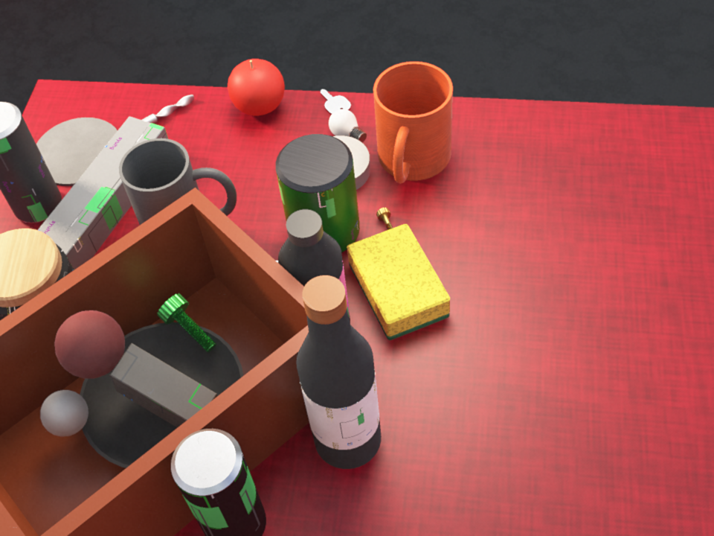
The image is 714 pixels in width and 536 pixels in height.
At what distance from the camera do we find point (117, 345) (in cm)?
78.3

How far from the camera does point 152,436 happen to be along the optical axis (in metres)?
0.853

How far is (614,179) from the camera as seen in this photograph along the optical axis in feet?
3.281

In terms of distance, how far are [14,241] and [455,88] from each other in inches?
63.24

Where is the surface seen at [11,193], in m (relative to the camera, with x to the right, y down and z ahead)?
(-0.354, -0.077, 0.973)

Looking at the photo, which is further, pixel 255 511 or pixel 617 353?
pixel 617 353

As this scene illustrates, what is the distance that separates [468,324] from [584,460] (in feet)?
0.552

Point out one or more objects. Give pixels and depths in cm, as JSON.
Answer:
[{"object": "bolt", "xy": [178, 313], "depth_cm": 88.0}, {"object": "ball", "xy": [64, 413], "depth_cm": 80.4}]

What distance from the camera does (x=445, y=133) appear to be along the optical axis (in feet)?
3.219

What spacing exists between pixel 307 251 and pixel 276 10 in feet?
6.127

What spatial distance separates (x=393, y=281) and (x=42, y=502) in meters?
0.371

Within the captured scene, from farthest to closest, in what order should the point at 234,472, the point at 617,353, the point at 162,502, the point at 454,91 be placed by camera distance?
the point at 454,91 → the point at 617,353 → the point at 162,502 → the point at 234,472

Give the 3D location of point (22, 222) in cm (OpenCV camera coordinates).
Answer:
(-35.9, -4.9, 101.9)

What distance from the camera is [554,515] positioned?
0.795 metres

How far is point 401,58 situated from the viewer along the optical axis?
2.397 metres

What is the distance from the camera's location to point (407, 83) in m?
1.006

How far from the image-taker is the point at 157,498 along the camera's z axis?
747mm

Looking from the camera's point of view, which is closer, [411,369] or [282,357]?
[282,357]
